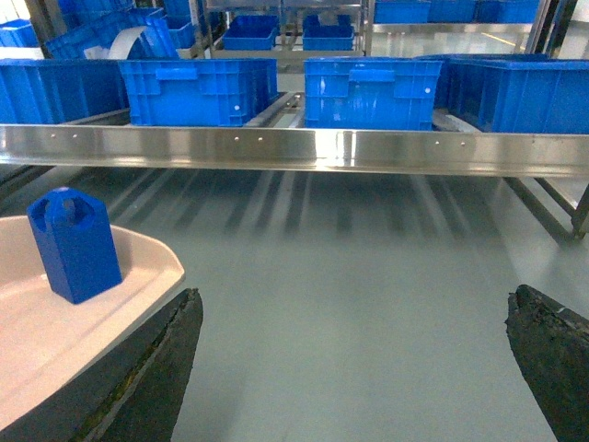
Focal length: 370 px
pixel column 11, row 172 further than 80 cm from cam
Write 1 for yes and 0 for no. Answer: 1
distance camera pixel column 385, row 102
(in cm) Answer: That's 89.4 cm.
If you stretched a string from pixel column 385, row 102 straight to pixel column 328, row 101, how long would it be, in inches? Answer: 5.5 in or so.
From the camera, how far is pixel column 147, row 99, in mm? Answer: It's roughly 967 mm from the lens.
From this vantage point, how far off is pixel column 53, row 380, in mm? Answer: Its depth is about 225 mm.
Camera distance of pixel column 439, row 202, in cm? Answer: It's about 131.2 cm away.
